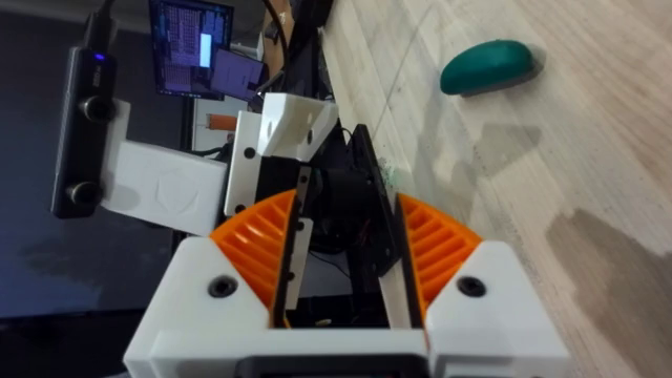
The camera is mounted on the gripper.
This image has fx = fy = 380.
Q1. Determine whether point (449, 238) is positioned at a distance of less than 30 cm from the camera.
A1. yes

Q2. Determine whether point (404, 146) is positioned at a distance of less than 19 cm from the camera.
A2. no

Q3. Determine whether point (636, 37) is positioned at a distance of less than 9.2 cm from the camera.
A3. no

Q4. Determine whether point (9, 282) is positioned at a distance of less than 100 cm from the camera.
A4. no

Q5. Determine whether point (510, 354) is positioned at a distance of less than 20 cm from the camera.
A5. yes

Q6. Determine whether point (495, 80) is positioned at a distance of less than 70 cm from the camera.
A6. yes

